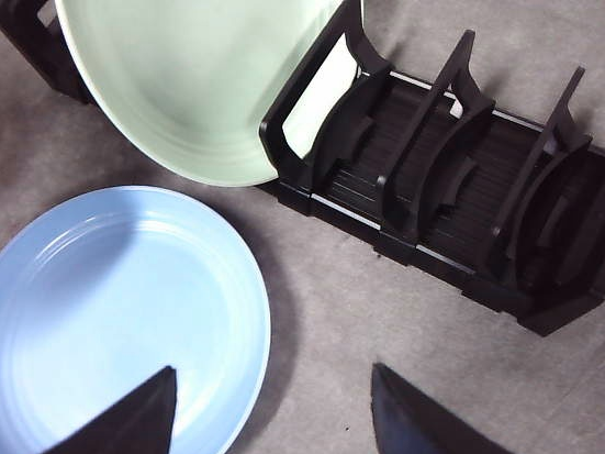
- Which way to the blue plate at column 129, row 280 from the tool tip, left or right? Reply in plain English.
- Aligning the TCP with the blue plate requires a shift to the left.
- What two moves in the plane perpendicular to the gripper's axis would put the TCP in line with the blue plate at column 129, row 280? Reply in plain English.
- To line the gripper up with the blue plate at column 129, row 280 in its own frame, it should move 9.5 cm left and 5.9 cm down.
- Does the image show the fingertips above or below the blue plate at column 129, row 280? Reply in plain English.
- In the image, the fingertips are below the blue plate at column 129, row 280.
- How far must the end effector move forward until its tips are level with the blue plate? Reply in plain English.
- Measured along the approach axis, the fingertips are short of the blue plate by 19.9 cm.
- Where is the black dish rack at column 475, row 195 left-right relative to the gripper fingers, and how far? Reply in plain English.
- Measured left/right from the fingertips, the black dish rack sits 12.8 cm right.
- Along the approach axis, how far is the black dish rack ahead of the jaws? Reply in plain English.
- In the pointing direction, the distance still to close between the jaws and the black dish rack is 20.0 cm.
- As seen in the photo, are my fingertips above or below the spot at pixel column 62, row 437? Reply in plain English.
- The fingertips appear above the spot at pixel column 62, row 437 in the photo.
